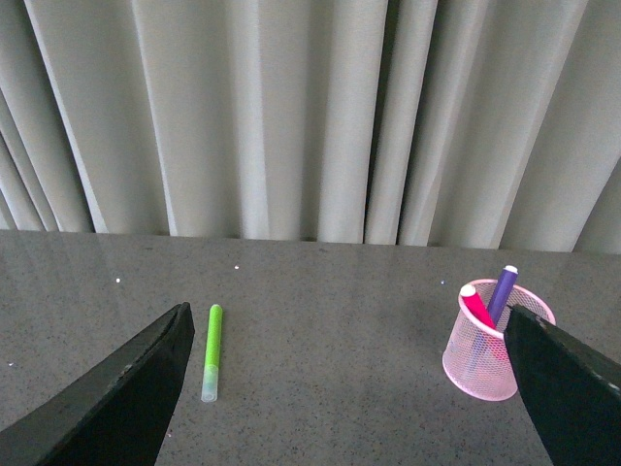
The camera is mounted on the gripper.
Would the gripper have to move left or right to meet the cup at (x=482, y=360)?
Right.
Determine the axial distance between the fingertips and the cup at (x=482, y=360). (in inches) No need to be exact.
8 inches.
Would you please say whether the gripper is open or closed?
Open
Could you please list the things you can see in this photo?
Green marker, pink mesh cup, two markers inside it, grey curtain, dark tabletop, gripper fingers
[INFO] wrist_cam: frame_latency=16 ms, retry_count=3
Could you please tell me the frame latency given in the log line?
The frame latency is 16 ms.
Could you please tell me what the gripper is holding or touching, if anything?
Nothing
